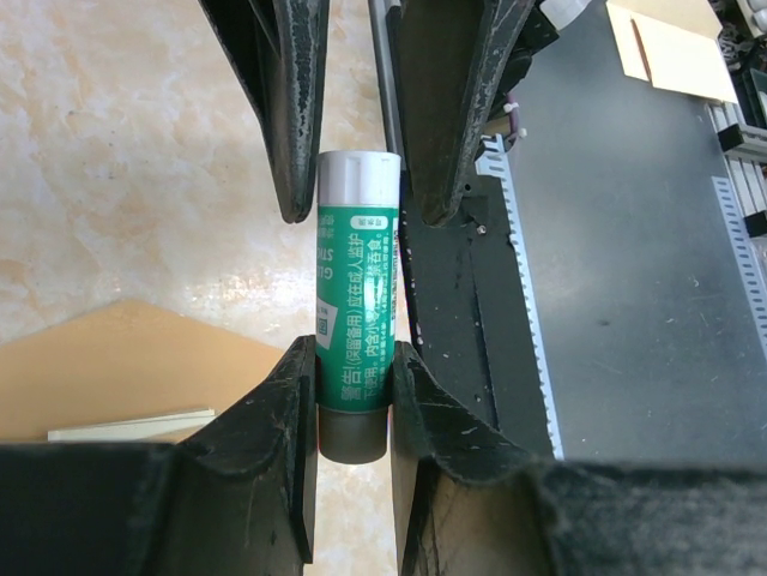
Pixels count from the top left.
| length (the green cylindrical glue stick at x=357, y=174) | 7.2cm |
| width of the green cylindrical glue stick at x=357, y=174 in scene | 1.8cm |
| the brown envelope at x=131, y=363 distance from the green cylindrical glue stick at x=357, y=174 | 26.3cm |
